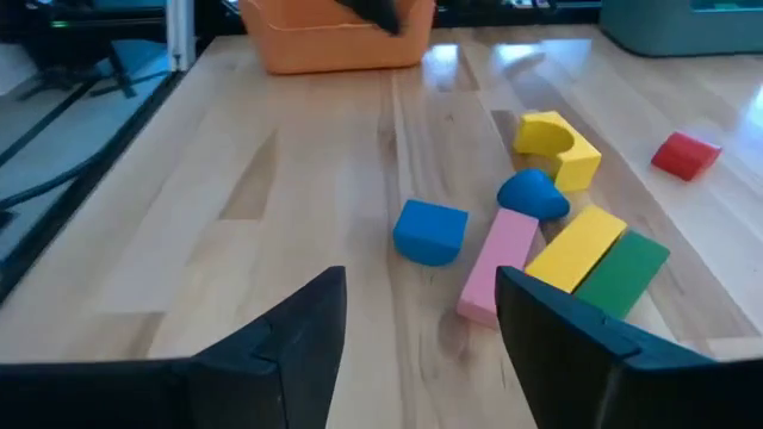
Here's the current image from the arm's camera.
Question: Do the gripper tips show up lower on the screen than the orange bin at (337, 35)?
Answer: Yes.

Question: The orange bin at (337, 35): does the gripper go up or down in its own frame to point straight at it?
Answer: Up.

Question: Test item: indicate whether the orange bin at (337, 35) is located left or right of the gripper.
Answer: Left.

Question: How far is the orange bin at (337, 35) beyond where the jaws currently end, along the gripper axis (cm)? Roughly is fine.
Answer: 33 centimeters.

